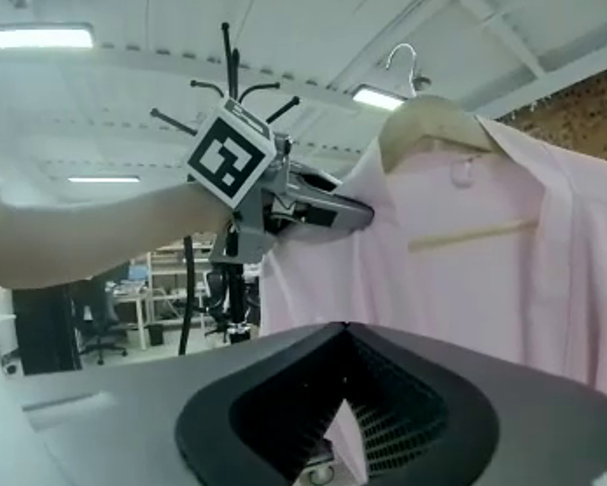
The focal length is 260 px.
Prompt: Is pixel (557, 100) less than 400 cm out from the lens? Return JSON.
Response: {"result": true}

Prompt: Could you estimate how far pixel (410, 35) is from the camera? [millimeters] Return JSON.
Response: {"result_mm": 1711}

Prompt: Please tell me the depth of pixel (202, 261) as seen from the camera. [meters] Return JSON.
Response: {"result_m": 4.619}

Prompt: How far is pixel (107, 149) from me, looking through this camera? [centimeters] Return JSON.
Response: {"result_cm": 344.9}

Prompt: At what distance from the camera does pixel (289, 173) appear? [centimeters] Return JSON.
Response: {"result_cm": 26.9}

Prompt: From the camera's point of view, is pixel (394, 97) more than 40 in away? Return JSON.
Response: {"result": true}

